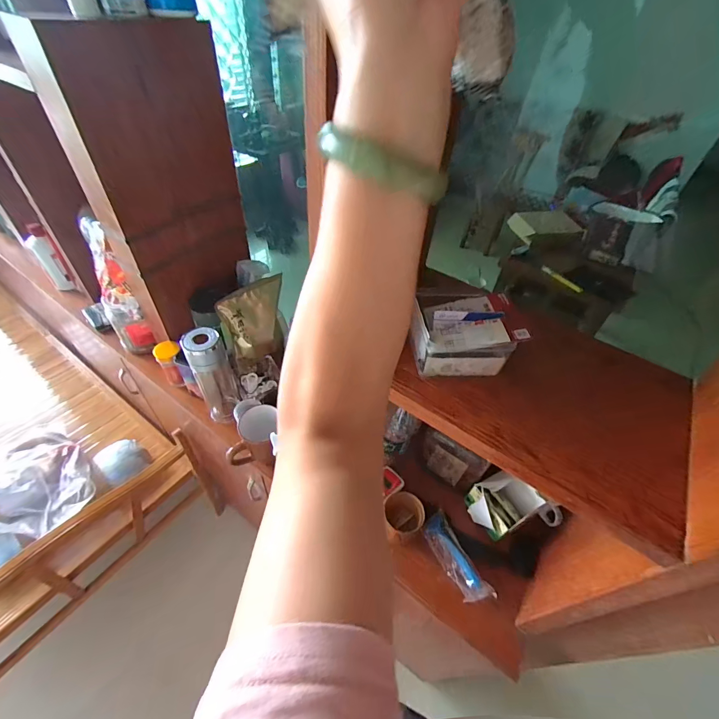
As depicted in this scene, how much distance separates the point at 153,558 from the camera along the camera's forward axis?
109.3cm

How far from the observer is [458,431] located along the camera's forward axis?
38.3cm

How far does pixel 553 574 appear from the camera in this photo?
0.540 metres

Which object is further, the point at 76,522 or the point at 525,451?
the point at 76,522

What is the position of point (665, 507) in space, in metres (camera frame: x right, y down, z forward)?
(0.293, 0.142, 0.337)

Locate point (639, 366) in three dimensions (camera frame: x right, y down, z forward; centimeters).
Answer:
(37.4, 0.9, 47.1)

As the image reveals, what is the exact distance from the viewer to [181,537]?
3.883 ft

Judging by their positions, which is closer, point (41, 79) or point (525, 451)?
point (525, 451)

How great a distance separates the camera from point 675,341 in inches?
79.88

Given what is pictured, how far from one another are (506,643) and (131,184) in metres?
0.970

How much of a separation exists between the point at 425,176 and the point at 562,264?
2340 mm

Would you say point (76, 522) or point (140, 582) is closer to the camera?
point (76, 522)

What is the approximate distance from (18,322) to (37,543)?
1661 millimetres

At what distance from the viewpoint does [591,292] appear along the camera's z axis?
6.995ft

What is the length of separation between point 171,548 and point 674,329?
272.3 centimetres

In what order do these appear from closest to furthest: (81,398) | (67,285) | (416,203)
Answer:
(416,203) → (67,285) → (81,398)

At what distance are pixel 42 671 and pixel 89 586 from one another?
0.233 m

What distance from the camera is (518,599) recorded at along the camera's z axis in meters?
0.601

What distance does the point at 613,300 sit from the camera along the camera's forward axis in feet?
6.865

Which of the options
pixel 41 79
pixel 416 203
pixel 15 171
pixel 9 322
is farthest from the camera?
pixel 9 322

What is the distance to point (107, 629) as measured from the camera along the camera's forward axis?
3.339 ft

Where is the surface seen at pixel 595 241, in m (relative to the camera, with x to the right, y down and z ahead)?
(1.336, -0.669, 1.991)

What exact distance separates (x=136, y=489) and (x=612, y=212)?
2.427 meters
